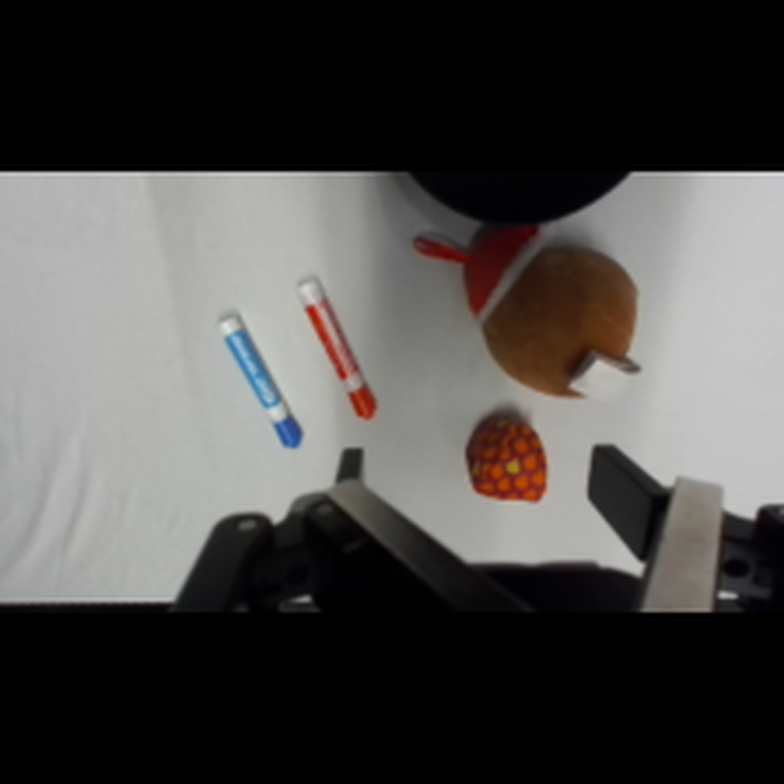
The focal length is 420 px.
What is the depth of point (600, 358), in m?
0.253
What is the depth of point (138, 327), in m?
0.353
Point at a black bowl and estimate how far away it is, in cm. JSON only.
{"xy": [509, 194], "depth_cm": 28.8}
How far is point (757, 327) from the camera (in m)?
0.339
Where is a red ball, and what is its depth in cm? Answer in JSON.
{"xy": [509, 456], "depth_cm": 33.2}
